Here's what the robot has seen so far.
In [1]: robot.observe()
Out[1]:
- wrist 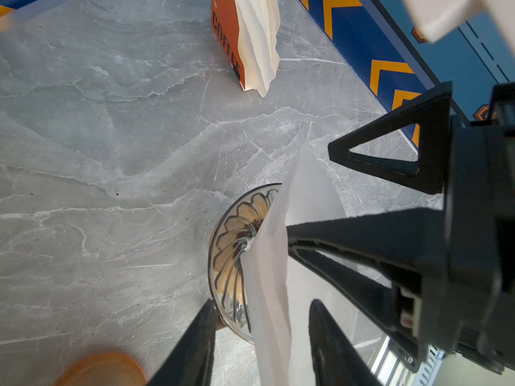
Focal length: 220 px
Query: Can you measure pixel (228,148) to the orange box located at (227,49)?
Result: 15.3 cm
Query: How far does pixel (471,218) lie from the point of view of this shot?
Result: 6.2 cm
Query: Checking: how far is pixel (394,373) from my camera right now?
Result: 38.3 cm
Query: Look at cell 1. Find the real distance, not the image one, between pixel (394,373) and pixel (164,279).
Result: 42.5 cm
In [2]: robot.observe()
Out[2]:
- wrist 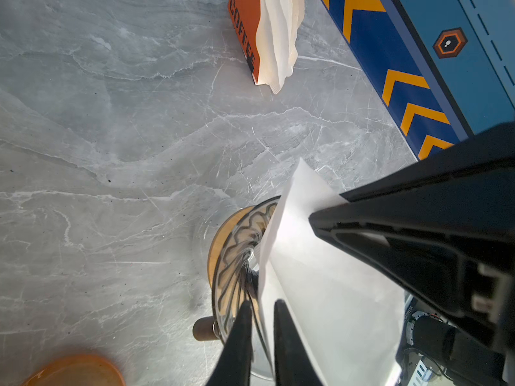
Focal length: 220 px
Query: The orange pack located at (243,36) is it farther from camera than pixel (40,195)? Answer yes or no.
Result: yes
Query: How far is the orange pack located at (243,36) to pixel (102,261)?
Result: 34.3 cm
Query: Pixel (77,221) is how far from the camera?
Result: 25.5 cm
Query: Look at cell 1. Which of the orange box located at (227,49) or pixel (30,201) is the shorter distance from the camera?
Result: pixel (30,201)
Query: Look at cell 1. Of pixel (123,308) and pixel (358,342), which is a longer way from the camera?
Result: pixel (358,342)
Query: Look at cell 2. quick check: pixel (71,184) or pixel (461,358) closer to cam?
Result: pixel (71,184)
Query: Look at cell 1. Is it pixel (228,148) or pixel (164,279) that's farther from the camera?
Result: pixel (228,148)
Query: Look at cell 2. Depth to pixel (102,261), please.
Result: 26.0 cm
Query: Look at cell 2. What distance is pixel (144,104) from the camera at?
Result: 29.0 cm
